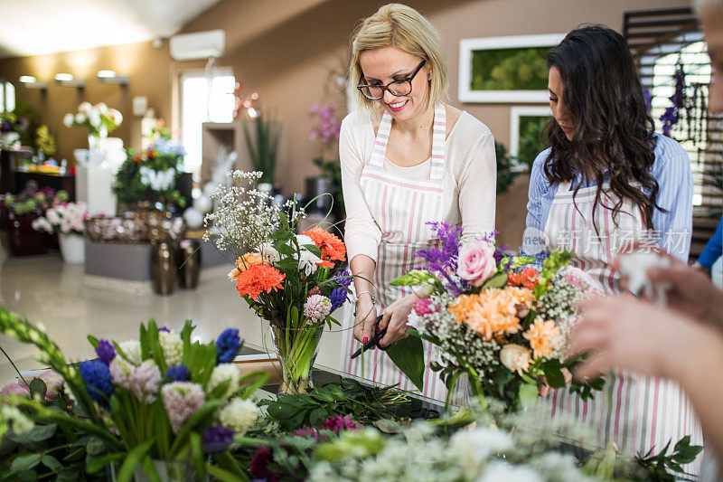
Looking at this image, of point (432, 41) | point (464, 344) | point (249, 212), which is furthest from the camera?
point (432, 41)

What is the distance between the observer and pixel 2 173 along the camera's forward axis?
332 inches

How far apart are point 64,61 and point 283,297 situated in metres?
10.5

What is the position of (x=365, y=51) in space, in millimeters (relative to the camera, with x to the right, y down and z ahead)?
(11, -518, 1602)

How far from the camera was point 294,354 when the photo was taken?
4.37 ft

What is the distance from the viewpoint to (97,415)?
0.83 metres

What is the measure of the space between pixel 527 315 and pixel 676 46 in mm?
4159

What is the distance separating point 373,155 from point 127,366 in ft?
3.64

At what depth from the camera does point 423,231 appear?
5.76 ft

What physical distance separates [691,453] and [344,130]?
49.8 inches

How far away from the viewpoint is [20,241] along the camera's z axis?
6727 mm

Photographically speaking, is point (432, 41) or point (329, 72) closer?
point (432, 41)

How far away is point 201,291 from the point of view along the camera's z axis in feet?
17.6

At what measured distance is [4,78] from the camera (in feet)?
37.6

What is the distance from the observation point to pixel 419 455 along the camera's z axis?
64cm

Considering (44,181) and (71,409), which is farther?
(44,181)

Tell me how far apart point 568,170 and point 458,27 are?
4.35 m

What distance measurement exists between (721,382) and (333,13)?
21.3 feet

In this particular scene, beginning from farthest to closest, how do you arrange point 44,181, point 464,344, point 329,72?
point 44,181, point 329,72, point 464,344

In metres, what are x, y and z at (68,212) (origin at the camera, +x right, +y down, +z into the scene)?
(-3.18, -0.30, 6.36)

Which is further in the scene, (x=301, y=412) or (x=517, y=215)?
(x=517, y=215)

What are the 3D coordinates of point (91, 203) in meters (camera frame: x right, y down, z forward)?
(-3.07, -0.42, 6.67)

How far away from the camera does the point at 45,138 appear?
9617mm
